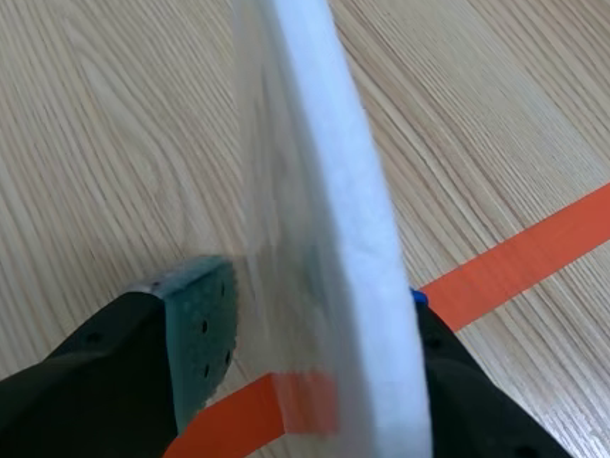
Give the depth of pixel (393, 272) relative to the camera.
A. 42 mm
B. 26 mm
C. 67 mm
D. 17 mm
C
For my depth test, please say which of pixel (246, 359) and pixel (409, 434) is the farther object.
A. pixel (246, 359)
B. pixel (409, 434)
A
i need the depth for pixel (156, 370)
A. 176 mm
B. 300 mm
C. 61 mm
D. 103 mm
D
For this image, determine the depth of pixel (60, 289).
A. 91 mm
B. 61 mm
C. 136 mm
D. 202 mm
D
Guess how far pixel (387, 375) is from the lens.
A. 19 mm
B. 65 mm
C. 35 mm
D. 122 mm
B
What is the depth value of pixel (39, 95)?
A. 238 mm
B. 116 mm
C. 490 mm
A
